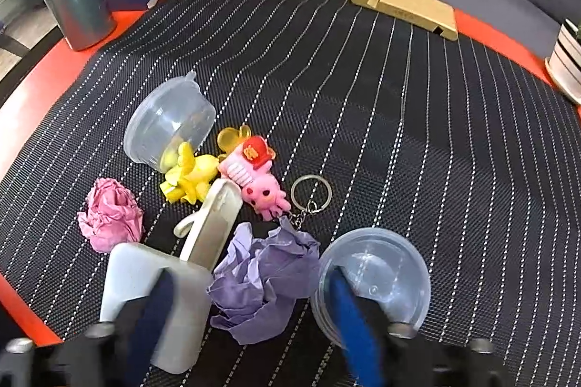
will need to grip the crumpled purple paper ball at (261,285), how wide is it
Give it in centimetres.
Around 3.4 centimetres, I'd say.

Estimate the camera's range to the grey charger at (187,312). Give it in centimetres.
It's about 12.3 centimetres away.

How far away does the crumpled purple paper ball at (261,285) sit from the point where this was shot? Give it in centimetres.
10.3 centimetres.

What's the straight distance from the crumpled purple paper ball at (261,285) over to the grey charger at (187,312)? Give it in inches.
1.7 inches or so.

